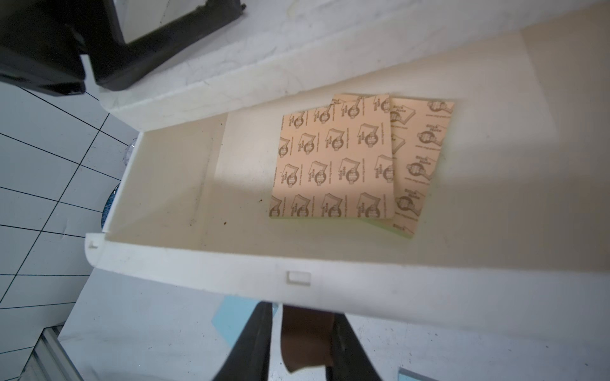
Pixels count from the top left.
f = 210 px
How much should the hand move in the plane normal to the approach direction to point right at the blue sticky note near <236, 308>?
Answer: left 9.3 cm and down 20.3 cm
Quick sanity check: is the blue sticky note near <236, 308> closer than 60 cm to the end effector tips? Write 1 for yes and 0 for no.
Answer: 1
